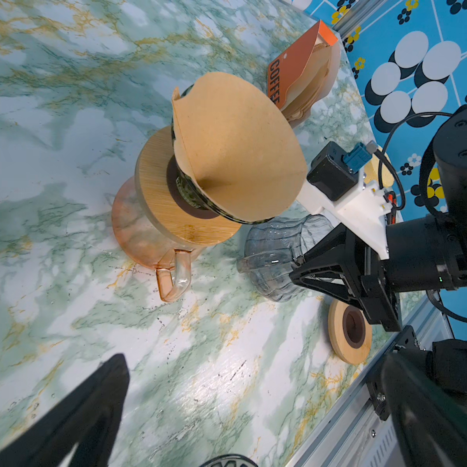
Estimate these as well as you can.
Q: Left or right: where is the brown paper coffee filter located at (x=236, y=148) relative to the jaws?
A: left
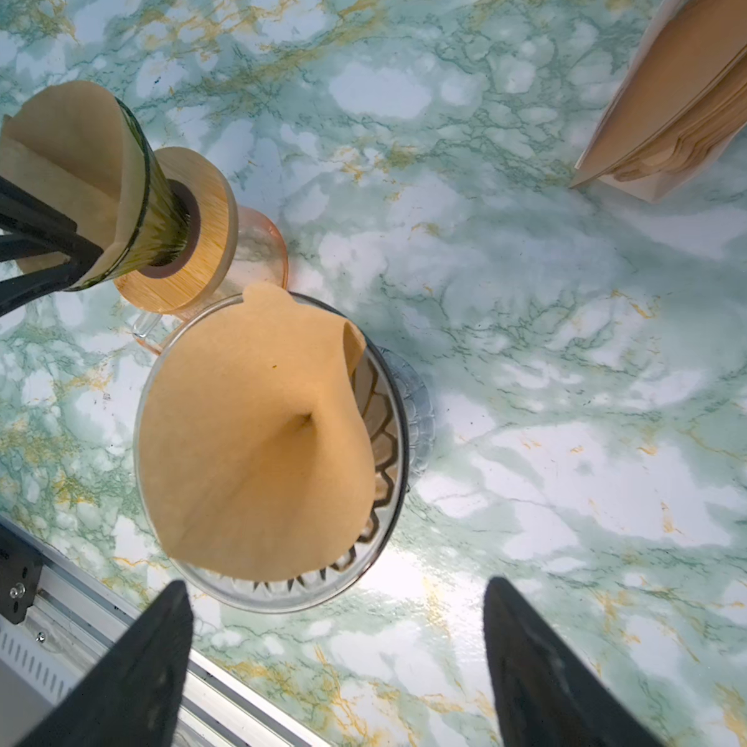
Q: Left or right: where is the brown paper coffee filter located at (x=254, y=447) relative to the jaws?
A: left
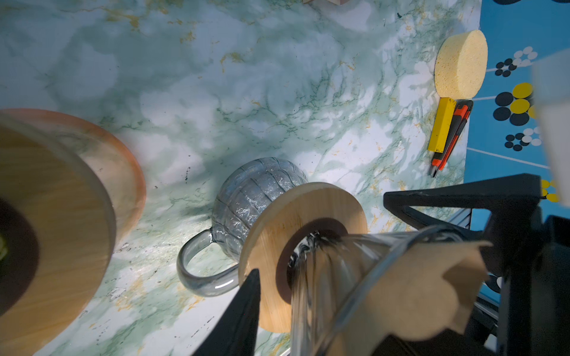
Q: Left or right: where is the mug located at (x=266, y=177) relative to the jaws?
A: left
